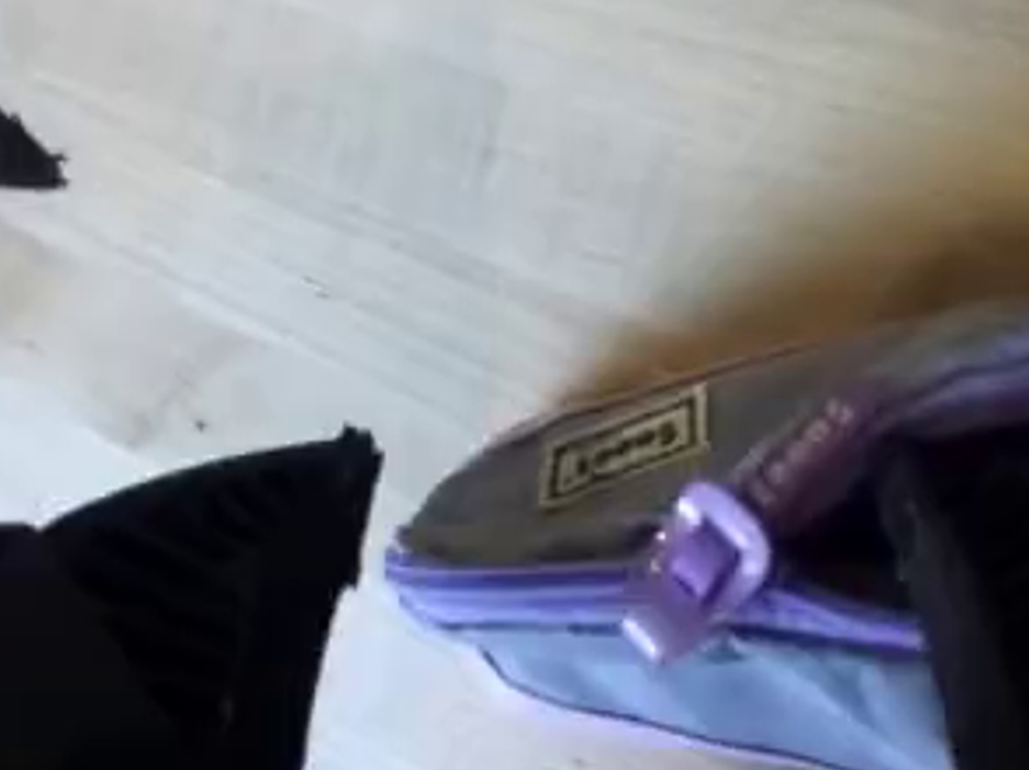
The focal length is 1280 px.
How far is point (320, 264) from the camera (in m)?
0.356
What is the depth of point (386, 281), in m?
0.348
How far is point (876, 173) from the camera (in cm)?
30.0
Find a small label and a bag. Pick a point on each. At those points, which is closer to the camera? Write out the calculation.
Small label: pixel (659, 435), depth ≈ 25.5 cm
Bag: pixel (652, 575), depth ≈ 20.8 cm
Comparison: 20.8 < 25.5
Closer: bag
